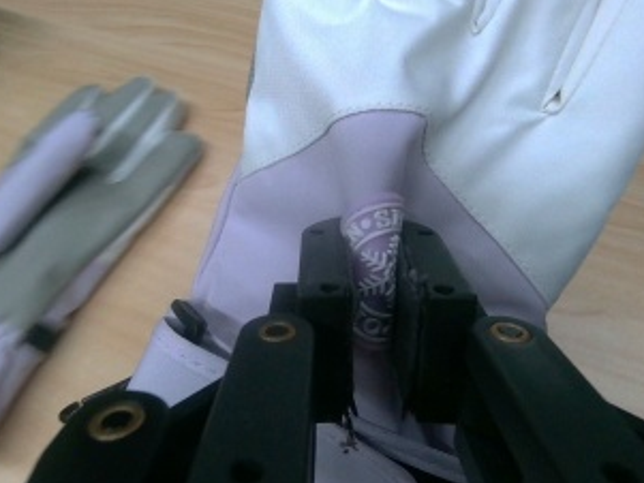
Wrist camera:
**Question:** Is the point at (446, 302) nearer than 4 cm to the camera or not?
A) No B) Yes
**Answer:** A

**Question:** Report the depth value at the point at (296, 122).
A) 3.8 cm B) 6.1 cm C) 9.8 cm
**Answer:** C

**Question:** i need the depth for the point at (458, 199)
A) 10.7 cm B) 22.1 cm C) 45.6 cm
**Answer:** A

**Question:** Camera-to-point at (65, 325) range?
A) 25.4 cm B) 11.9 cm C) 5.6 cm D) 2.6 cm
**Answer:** A

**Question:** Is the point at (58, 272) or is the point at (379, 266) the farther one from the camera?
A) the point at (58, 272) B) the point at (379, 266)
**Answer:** A

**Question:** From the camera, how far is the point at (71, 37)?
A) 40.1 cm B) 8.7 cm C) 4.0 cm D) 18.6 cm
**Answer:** A

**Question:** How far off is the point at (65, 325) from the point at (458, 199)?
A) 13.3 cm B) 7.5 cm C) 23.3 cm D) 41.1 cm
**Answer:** C

